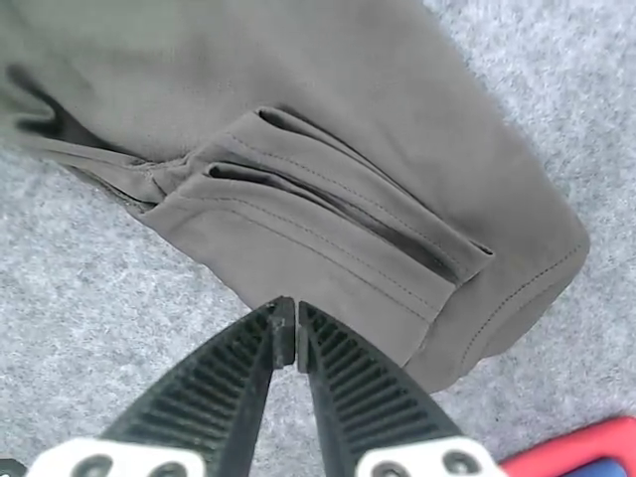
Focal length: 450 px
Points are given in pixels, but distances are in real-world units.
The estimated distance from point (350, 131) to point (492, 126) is 5.6 cm.
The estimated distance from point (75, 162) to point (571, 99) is 19.4 cm.
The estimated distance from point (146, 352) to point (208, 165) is 10.1 cm.
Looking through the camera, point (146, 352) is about 21.4 cm away.
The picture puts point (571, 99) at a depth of 17.7 cm.
